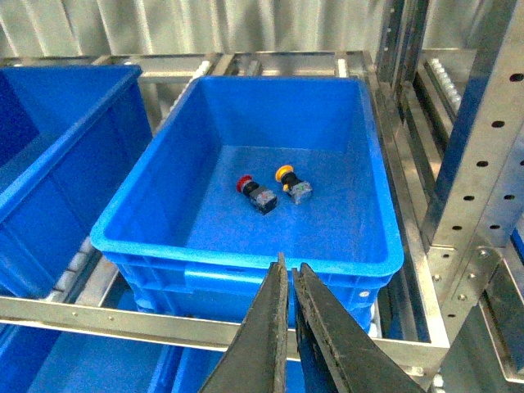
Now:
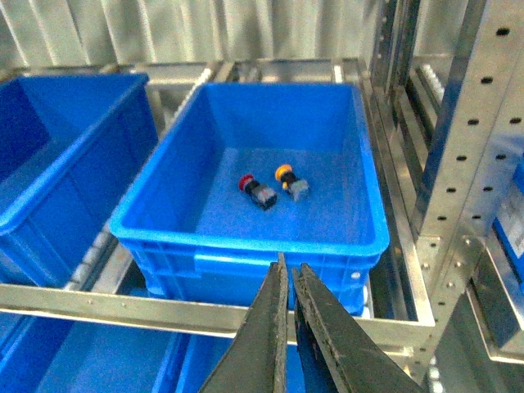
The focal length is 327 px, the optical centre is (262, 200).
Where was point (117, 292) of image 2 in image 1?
[103, 305]
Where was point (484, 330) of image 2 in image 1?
[498, 347]
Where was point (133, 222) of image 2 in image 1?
[117, 232]
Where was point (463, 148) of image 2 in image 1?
[485, 153]
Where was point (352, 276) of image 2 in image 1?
[360, 295]
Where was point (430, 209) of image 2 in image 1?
[444, 217]
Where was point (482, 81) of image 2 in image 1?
[511, 79]
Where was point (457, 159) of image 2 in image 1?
[477, 164]
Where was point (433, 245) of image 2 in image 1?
[446, 255]
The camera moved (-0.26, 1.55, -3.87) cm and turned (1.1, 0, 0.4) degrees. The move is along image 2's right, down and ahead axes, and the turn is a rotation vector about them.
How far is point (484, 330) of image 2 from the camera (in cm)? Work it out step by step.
Match in image 1: (498, 347)
Lens distortion: small
Without the rotation = (498, 347) rotated by (-1.1, 0, -0.4) degrees = (501, 353)
Parallax in y = 353 - 330 = 23 px
Pixels from centre = 353 - 200 = 153 px
Depth = (focal length · move down - pixels from centre · move ahead) / parallax = (327 · 1.55 - 153 · (-3.87)) / 23 = (506.85 - (-592.11)) / 23 = 1098.96 / 23 = 47.8 cm
